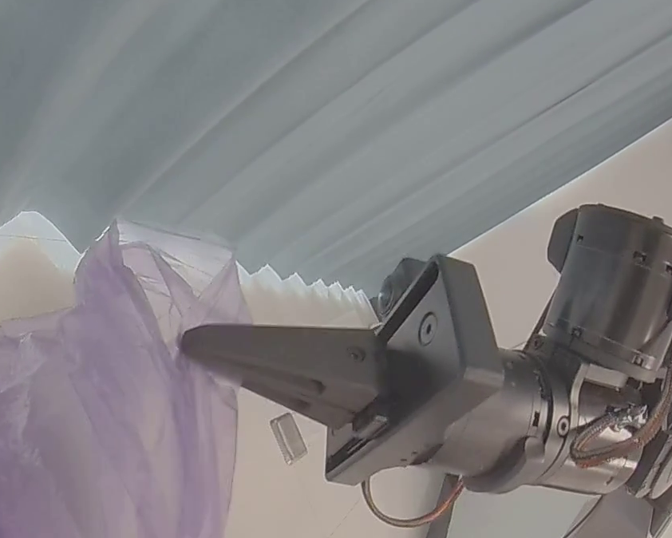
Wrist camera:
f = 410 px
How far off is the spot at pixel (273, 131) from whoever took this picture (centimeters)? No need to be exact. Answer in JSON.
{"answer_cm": 72}

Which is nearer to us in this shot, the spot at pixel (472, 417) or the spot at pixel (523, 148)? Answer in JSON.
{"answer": "spot at pixel (472, 417)"}

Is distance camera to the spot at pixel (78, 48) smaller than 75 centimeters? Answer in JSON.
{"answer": true}

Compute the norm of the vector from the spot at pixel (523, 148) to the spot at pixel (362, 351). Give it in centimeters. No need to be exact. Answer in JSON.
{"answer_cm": 133}

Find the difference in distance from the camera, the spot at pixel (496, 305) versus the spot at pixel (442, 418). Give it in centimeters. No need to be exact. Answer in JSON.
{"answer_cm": 193}

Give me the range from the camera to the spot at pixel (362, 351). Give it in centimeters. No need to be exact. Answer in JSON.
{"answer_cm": 17}

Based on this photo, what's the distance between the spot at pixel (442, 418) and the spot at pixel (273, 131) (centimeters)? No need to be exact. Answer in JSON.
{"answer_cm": 65}

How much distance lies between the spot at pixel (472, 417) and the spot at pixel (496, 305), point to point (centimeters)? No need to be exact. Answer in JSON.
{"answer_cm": 205}

